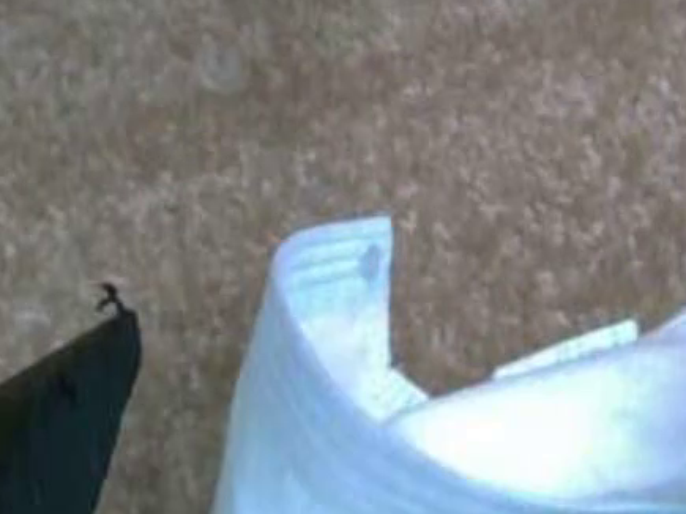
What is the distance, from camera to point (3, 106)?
22.9 cm

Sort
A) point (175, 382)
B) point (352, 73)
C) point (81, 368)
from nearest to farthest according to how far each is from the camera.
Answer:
point (81, 368) → point (175, 382) → point (352, 73)

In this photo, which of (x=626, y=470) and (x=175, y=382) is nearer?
(x=626, y=470)

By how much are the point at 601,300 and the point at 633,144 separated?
0.038m

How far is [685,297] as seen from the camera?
0.175 metres

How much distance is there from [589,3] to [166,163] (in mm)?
124

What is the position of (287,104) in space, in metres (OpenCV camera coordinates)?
(-0.015, -0.031, 0.217)

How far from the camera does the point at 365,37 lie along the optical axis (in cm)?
22.5

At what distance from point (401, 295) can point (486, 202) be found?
0.098 ft

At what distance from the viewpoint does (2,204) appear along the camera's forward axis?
21.2 cm

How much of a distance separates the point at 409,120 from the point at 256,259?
5.1 cm

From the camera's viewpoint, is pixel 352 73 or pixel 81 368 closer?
pixel 81 368

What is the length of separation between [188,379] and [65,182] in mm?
62

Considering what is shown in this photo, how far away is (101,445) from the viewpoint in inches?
4.23

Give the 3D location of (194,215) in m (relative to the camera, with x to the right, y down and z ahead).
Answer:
(-0.038, -0.008, 0.203)

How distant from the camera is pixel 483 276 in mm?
184

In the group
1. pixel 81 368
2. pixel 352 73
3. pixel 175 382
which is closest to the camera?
pixel 81 368

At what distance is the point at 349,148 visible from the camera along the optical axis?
207 mm

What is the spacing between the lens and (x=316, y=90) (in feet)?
0.715

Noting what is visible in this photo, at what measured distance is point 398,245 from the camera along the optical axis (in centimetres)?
19.2

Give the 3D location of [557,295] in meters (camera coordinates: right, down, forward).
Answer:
(0.052, 0.007, 0.179)

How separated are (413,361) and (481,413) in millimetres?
60
